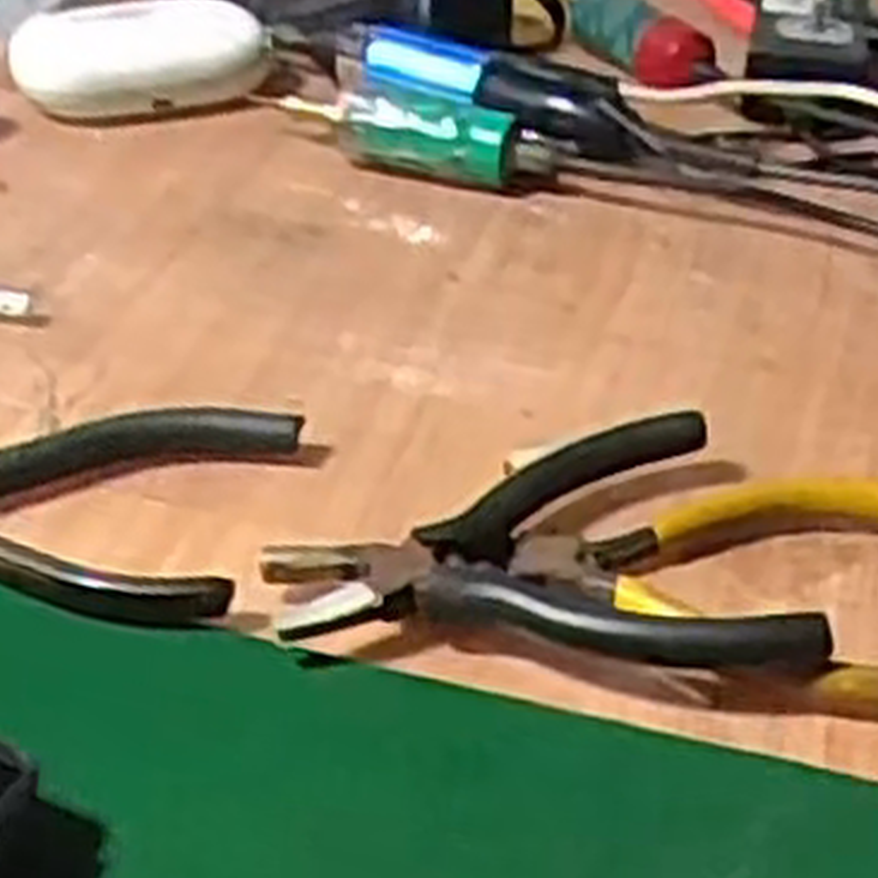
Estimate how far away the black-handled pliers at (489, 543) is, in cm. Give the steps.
Opposite edges: (264, 572), (823, 616)
Real size across the line of sight: about 14.0 cm
Size in the image = sqrt((823 - 264)^2 + (616 - 572)^2) = 561 px
Focal length: about 1670 px
Depth = focal length * real size / size in the image = 1670 * 14.0 / 561 = 41.7 cm
